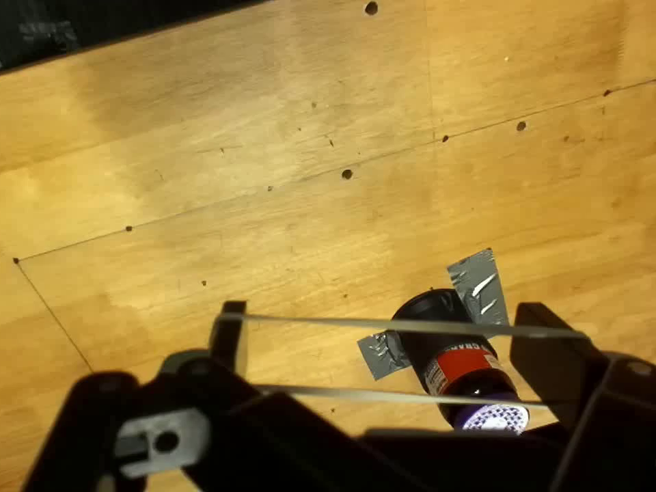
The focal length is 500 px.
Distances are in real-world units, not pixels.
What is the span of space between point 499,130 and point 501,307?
0.203 metres

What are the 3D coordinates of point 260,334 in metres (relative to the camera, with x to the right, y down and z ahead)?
(-0.071, 0.094, 0.524)

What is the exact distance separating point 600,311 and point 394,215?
0.975 ft

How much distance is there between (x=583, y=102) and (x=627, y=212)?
0.484 feet

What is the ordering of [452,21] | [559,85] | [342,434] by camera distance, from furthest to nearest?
[559,85], [452,21], [342,434]

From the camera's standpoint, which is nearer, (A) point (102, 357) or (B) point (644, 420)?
(B) point (644, 420)

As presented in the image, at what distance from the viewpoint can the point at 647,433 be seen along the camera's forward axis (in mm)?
92

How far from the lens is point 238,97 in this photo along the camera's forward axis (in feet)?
1.315

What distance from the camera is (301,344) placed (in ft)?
1.778

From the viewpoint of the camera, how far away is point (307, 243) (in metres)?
0.481

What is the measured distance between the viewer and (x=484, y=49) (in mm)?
425

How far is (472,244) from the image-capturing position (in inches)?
20.71

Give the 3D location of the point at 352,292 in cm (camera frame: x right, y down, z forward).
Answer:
(2.5, 4.8, 52.1)

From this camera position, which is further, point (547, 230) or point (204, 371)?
point (547, 230)

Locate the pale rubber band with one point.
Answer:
(353, 321)

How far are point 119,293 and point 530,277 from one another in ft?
1.406

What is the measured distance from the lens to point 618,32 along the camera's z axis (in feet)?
1.459

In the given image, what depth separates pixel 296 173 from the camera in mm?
446
